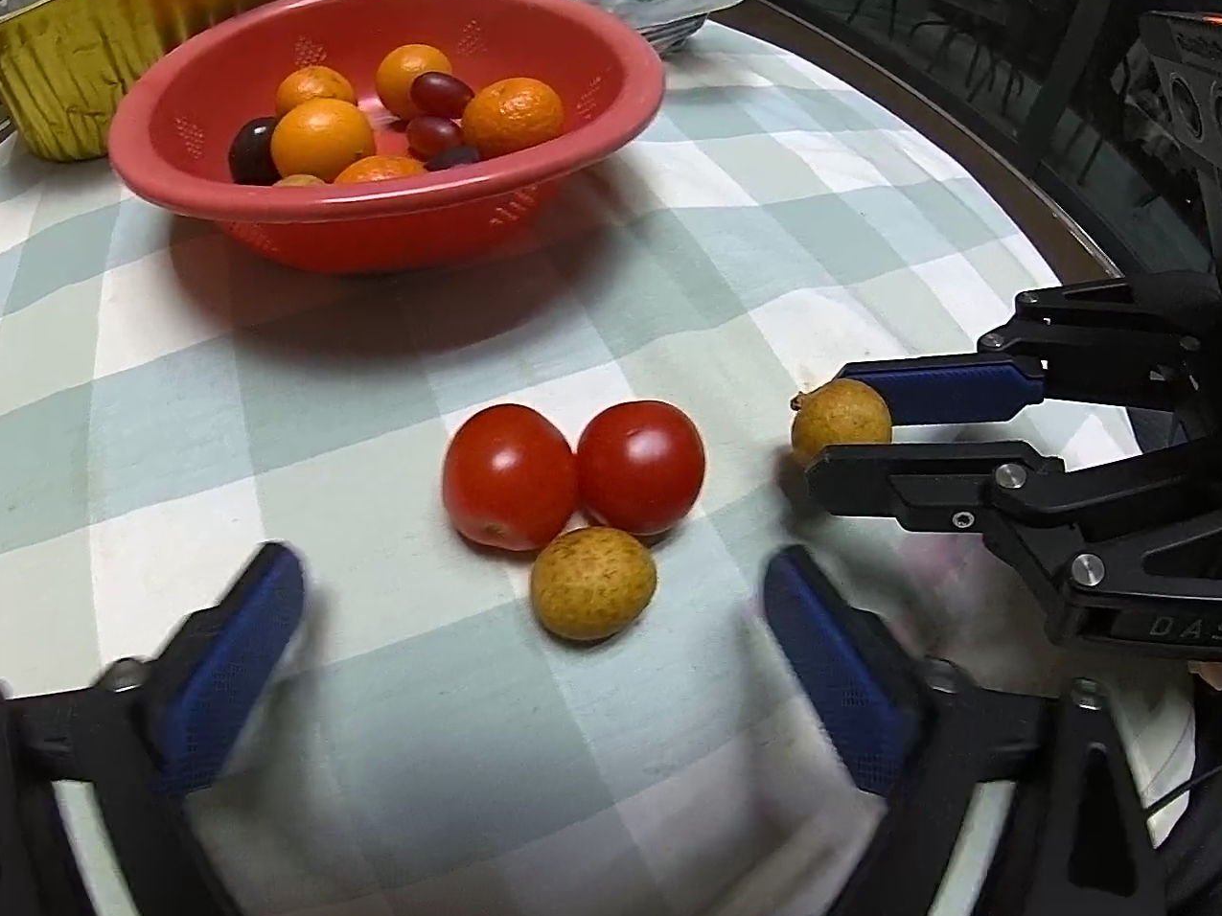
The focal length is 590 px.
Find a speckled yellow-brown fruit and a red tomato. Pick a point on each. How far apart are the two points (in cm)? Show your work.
Speckled yellow-brown fruit: pixel (595, 578), depth ~ 11.2 cm
Red tomato: pixel (510, 469), depth ~ 12.1 cm
Difference across the image ~ 2.7 cm
Depth difference = 12.1 - 11.2 = 0.9 cm
Total distance = sqrt(difference across the image**2 + depth difference**2) = sqrt(2.7**2 + 0.9**2) = 2.8 cm
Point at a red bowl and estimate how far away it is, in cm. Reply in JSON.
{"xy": [174, 124], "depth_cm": 17.3}
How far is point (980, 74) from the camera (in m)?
1.53
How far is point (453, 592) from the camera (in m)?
0.13
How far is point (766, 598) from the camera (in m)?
0.11
